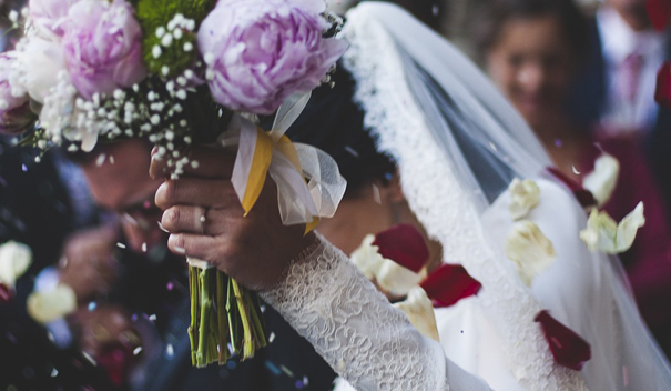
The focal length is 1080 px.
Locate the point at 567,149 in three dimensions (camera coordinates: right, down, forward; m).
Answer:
(0.72, -0.14, 3.36)

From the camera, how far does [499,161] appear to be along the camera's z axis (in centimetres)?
230

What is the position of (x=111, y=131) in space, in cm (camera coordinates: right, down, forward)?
(-30, -9, 145)

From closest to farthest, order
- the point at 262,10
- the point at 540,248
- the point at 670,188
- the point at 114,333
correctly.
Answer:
the point at 262,10, the point at 540,248, the point at 114,333, the point at 670,188

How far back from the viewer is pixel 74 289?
3.11 metres

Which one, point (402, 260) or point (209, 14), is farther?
point (402, 260)

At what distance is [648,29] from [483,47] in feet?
2.93

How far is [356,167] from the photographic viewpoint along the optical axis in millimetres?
2331

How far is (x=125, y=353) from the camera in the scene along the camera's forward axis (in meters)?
3.14

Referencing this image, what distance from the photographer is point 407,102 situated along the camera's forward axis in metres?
2.31

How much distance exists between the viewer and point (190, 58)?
4.61 ft

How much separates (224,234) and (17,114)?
1.11ft

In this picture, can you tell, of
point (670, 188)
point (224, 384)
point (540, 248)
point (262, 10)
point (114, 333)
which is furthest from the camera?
point (670, 188)

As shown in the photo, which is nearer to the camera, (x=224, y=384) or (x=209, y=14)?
(x=209, y=14)

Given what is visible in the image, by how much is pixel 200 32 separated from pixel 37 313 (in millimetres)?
2001

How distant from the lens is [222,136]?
5.05ft

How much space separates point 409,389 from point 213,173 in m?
0.42

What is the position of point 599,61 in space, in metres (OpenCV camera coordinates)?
(0.95, -0.48, 3.93)

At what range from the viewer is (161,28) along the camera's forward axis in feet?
4.54

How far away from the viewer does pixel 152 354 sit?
2796 millimetres

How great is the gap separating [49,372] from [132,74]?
2.05m

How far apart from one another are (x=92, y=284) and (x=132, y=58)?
179 centimetres

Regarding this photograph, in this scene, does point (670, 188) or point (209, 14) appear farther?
point (670, 188)
